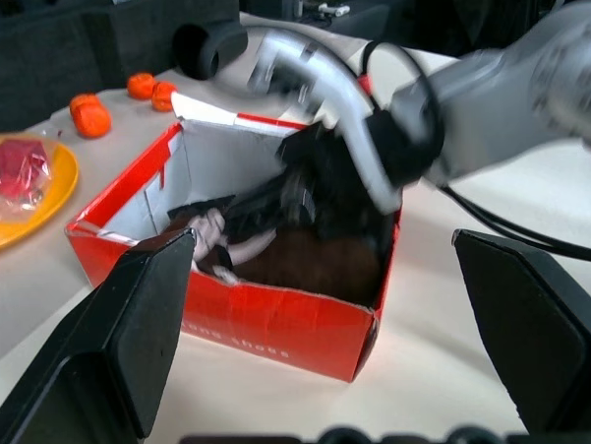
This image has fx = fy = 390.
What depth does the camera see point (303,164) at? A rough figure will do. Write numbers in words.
nine inches
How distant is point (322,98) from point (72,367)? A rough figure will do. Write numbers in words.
six inches
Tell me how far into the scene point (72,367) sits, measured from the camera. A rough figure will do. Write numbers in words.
two inches
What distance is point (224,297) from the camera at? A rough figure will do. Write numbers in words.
nine inches
